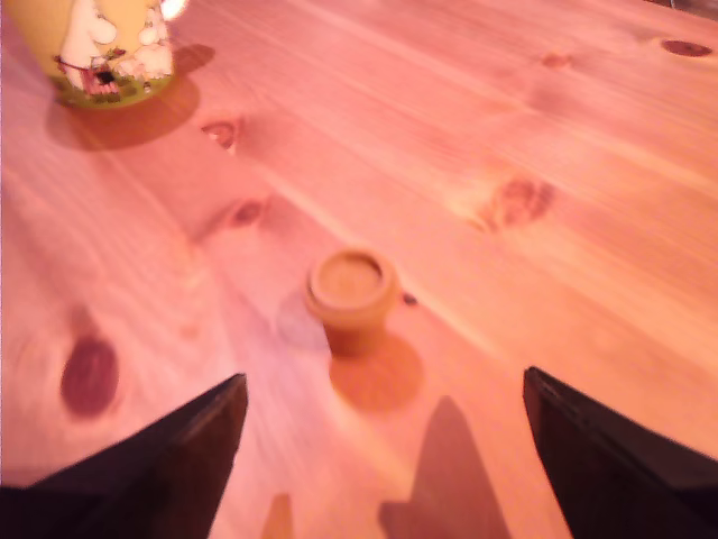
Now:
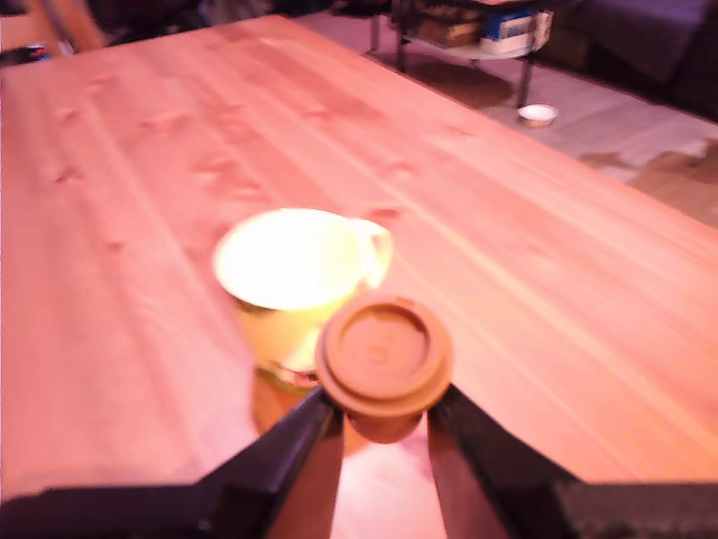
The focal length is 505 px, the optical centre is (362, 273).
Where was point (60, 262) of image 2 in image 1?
out of view
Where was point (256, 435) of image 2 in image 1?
[47, 143]
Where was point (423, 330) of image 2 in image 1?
moved
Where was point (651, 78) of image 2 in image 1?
out of view
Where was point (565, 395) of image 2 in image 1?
[373, 82]
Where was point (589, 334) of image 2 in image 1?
[404, 41]
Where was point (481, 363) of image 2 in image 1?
[294, 70]
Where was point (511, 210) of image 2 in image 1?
out of view
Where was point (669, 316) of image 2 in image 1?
[483, 21]
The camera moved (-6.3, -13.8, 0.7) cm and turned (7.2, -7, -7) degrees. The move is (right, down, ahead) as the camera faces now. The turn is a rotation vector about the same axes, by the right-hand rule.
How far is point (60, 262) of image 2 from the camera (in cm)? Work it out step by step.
Same point in image 1: out of view, so can't triangulate
Depth ≈ 40.1 cm
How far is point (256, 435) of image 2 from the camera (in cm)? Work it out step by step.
Same point in image 1: (47, 143)
Lens distortion: small
Corrected for the turn = (47, 143) rotated by (-7.2, 7, 7) degrees = (146, 184)
Shift in y = 184 - 435 = -251 px
Pixels from centre = 184 - 273 = -89 px
Depth = (focal length × move down - pixels from centre × move ahead) / shift = (505 × (-13.8) - (-89) × 0.7) / (-251) = (-6969 - (-62.3)) / (-251) = -6906.7 / (-251) = 27.5 cm
